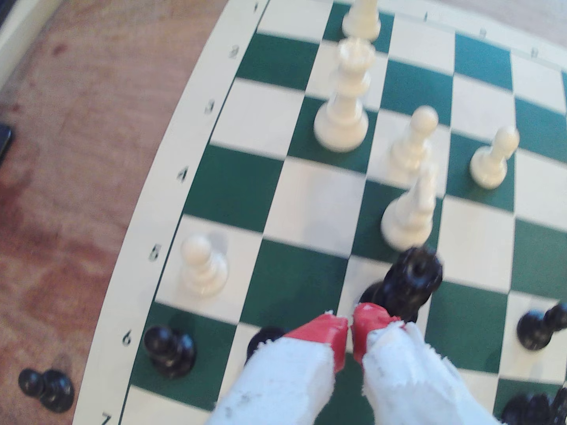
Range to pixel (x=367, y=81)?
Approximately 18.9 centimeters
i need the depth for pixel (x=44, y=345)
Approximately 17.8 centimeters
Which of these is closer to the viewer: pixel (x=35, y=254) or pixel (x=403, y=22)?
Pixel (x=35, y=254)
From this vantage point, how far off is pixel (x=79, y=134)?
Approximately 22.2 centimeters
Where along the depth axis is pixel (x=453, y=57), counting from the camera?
Approximately 24.4 centimeters
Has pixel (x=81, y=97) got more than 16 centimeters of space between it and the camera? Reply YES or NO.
YES
